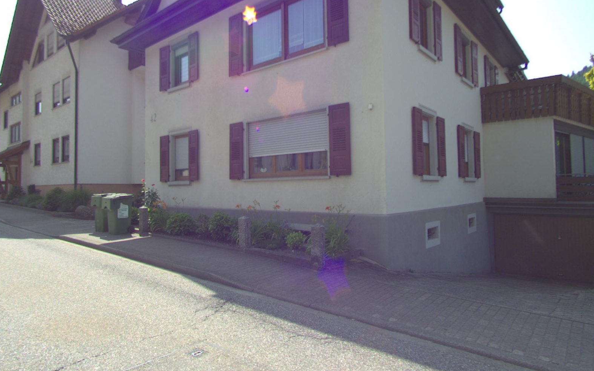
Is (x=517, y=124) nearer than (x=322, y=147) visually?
No

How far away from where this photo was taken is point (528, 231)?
1318 centimetres

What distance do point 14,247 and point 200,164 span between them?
195 inches

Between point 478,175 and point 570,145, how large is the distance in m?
3.86

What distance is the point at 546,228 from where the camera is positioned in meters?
12.9

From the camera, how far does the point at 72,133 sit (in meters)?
16.8

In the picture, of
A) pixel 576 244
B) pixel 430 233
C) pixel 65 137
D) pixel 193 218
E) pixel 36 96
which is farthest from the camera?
pixel 36 96

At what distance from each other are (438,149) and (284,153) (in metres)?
3.90

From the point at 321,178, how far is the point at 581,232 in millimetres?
9159

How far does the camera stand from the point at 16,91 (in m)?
21.5

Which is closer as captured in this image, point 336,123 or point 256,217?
point 336,123

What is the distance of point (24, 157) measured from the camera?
20.9 meters

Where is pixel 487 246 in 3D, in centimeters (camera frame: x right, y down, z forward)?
(631, 196, 1323)

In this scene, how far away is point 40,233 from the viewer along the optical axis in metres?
10.5

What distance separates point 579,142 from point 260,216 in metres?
12.2

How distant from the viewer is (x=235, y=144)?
9942mm

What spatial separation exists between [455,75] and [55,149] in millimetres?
18775

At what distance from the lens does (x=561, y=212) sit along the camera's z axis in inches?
494

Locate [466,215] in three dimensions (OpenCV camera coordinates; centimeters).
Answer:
(491, 82, 1146)

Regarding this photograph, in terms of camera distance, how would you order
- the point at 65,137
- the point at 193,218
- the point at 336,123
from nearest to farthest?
1. the point at 336,123
2. the point at 193,218
3. the point at 65,137

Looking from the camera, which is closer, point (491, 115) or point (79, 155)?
point (491, 115)

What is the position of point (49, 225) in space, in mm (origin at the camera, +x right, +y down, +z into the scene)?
(-8318, 1321, 12033)

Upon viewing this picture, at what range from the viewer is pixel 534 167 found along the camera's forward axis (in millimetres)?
12922
